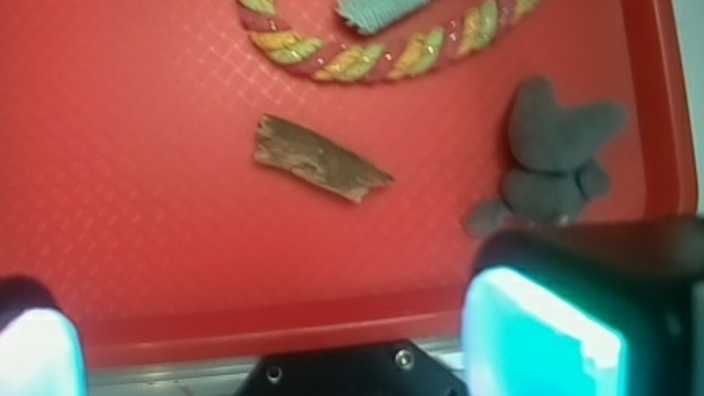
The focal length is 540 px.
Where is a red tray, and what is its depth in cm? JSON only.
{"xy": [57, 88], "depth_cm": 26.2}
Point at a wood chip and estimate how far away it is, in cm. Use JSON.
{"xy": [292, 148], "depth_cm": 24.9}
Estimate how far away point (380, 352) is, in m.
0.252
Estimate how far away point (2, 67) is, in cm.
26.2
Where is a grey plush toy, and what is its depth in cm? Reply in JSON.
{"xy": [555, 177], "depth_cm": 23.8}
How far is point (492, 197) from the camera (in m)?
0.263
